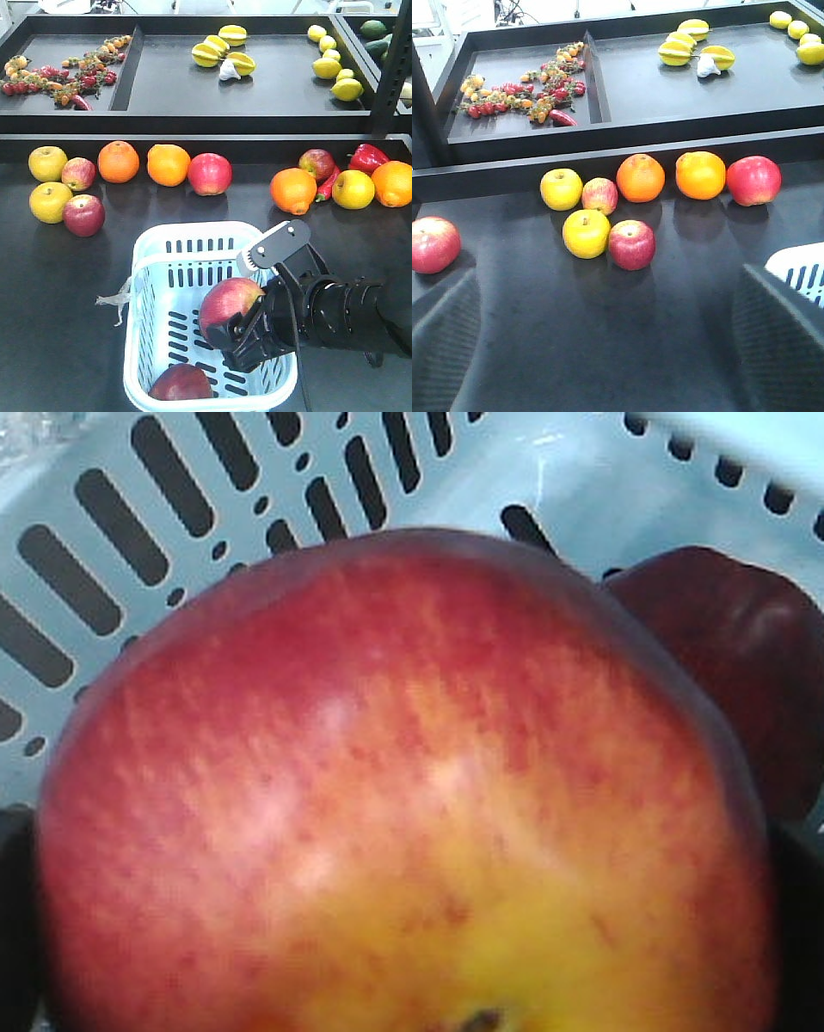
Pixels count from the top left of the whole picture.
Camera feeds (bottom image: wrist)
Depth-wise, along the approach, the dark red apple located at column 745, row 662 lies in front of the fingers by 12 cm.
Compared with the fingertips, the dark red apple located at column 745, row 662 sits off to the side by 8 cm to the right.
